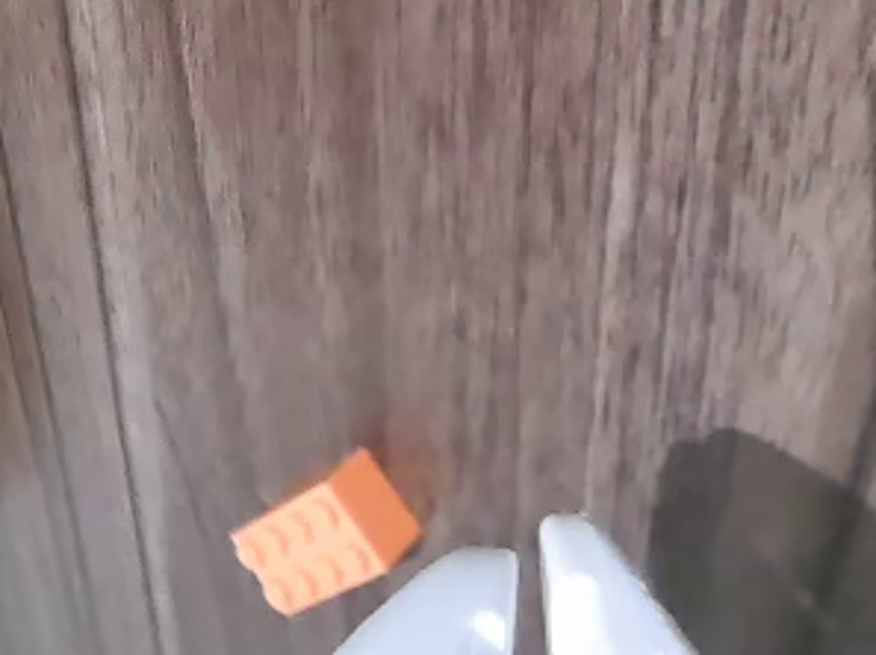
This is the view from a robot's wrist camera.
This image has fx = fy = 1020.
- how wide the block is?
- 0.02 metres.
